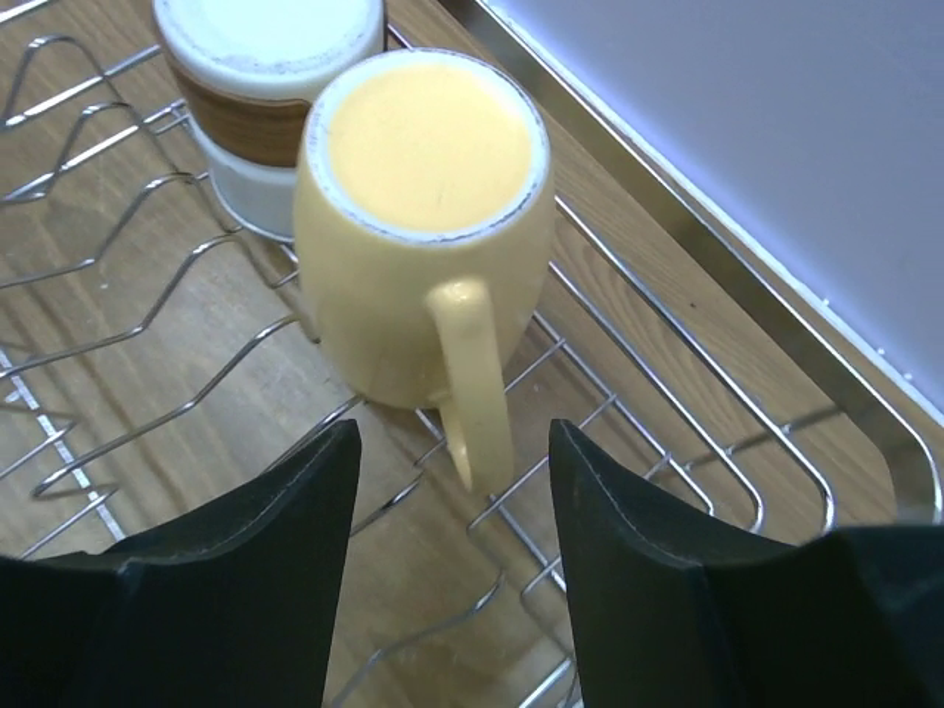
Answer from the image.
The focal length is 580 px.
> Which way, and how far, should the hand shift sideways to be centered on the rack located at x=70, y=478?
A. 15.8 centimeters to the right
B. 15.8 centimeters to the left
B. 15.8 centimeters to the left
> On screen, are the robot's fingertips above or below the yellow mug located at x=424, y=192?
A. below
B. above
A. below
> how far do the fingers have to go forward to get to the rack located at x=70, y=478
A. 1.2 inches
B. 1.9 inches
A. 1.2 inches
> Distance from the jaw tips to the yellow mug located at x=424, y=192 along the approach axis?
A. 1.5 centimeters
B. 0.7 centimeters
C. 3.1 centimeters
C. 3.1 centimeters
